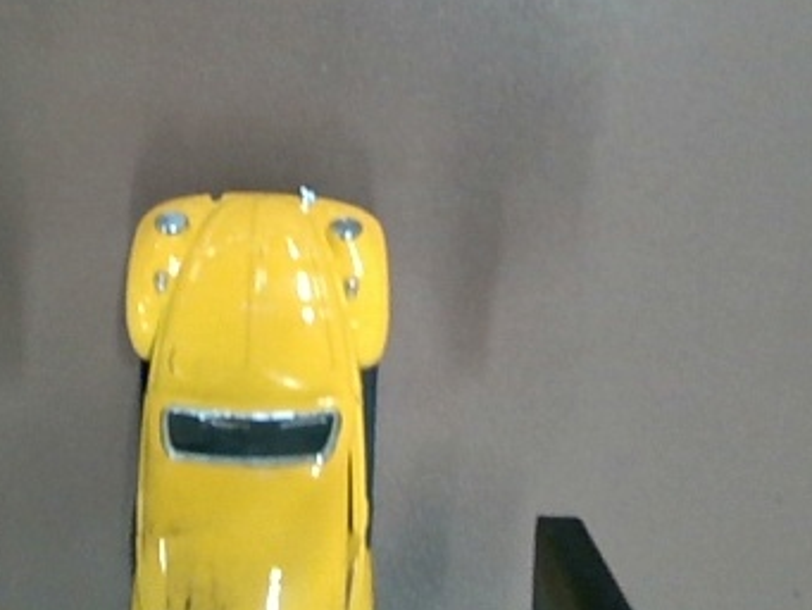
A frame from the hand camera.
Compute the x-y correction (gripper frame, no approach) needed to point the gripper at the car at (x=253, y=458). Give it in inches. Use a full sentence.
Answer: Lining the jaws up with the car at (x=253, y=458) requires a translation of 0.1 inches to the left and 0.8 inches up.
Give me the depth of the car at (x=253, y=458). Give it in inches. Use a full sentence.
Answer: From the viewpoint of this photo, the car at (x=253, y=458) is 5.8 inches away.
